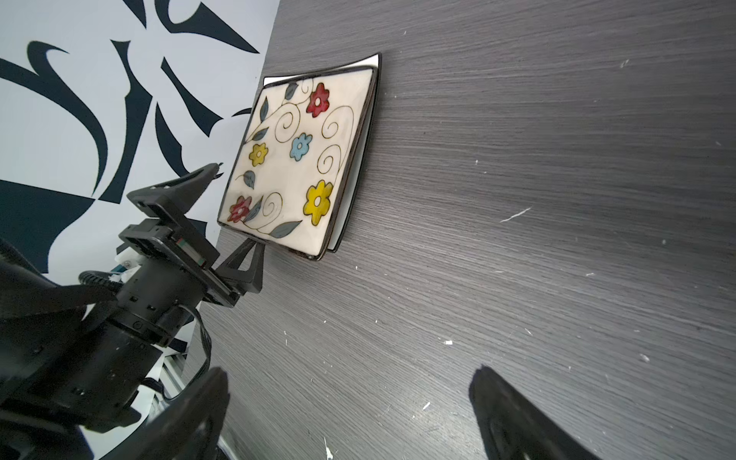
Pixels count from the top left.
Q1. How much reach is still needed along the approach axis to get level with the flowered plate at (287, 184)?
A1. 268 millimeters.

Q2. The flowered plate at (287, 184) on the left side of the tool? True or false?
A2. True.

